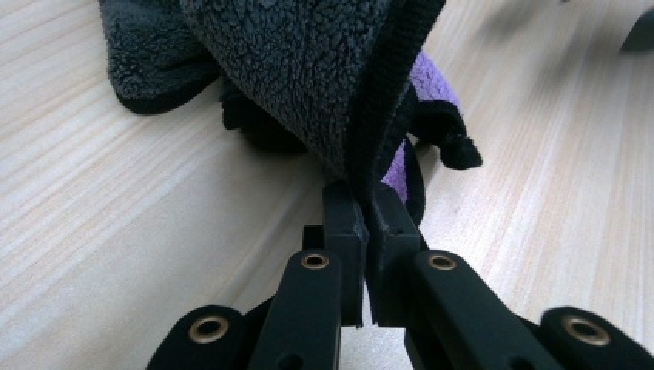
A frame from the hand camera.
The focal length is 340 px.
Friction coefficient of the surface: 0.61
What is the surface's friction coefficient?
The surface's friction coefficient is 0.61.

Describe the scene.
A black two-fingered gripper is closed on a fuzzy cloth that is dark grey with black edging, and some purple shows behind it. The cloth is bunched up over a pale wood-grain surface. Part of a dark object is visible at the upper right edge.

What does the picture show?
A black gripper pinching a fuzzy dark grey and purple cloth above a light wood-grain surface.

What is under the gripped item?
A light wood-grain surface

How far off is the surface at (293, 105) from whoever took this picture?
7.8 cm.

